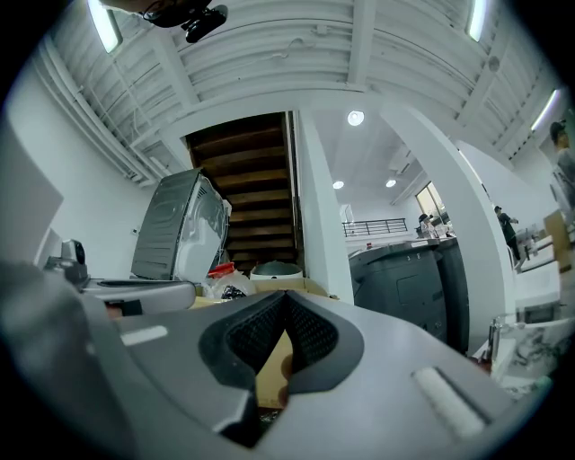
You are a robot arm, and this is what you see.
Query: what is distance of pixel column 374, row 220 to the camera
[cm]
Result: About 569.7 centimetres
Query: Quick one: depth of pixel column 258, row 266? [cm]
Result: About 128.4 centimetres
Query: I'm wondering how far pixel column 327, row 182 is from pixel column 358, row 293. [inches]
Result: About 24.9 inches
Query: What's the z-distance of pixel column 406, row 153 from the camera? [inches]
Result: About 144.3 inches
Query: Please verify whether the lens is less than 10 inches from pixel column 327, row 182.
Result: No
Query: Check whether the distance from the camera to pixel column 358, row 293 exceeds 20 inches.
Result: Yes
